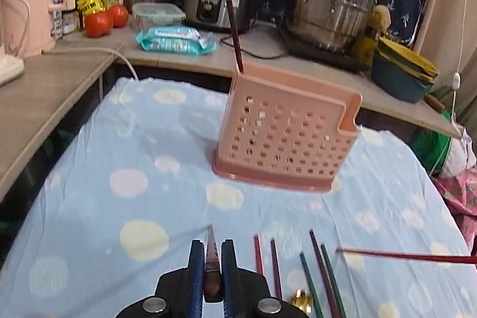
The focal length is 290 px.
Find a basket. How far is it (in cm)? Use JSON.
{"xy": [289, 132], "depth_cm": 35.3}
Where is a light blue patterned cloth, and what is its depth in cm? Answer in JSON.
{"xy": [117, 216], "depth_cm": 31.9}
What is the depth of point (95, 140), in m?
0.406
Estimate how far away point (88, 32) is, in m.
0.702
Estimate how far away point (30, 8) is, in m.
0.455
